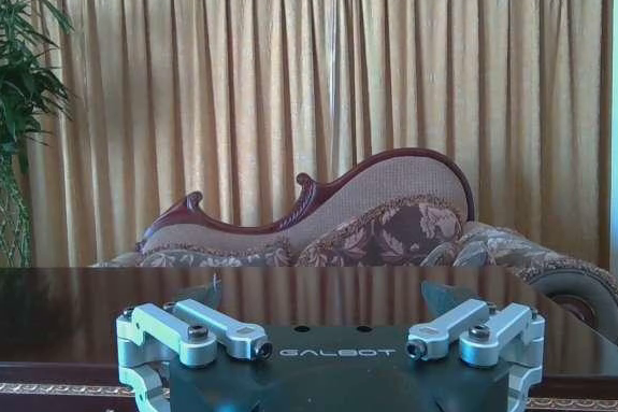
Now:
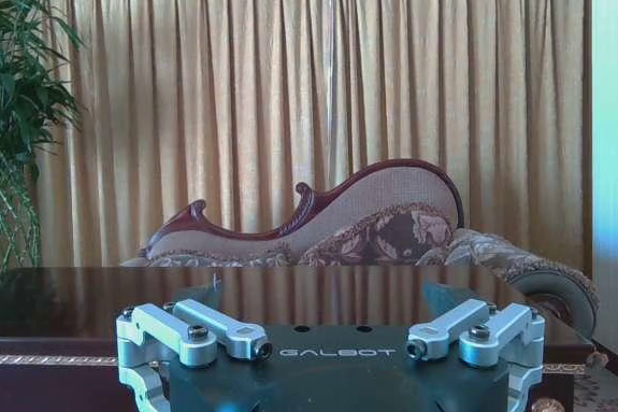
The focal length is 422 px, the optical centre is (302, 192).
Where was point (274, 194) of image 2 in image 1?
[274, 185]
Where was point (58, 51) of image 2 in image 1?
[46, 35]
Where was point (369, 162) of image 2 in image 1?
[373, 152]
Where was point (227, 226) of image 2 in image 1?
[225, 219]
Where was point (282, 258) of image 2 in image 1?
[281, 253]
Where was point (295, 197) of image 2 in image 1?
[295, 188]
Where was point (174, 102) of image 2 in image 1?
[170, 90]
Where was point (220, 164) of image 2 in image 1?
[218, 153]
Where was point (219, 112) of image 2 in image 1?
[217, 99]
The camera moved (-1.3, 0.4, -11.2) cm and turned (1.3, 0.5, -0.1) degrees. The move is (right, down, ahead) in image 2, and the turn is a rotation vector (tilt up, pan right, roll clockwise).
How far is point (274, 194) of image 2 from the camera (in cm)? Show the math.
Match in image 1: (274, 185)
Lens distortion: small
Corrected for the turn = (274, 185) rotated by (-1.3, -0.5, 0.1) degrees = (270, 195)
Parallax in x = 270 − 274 = -4 px, too small to triangulate
Depth by eye ≈ 276.3 cm
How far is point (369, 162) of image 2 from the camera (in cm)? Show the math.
Match in image 1: (373, 152)
Lens distortion: small
Corrected for the turn = (373, 152) rotated by (-1.3, -0.5, 0.1) degrees = (369, 162)
Parallax in x = 369 − 369 = 0 px, too small to triangulate
Depth by eye ≈ 272.7 cm
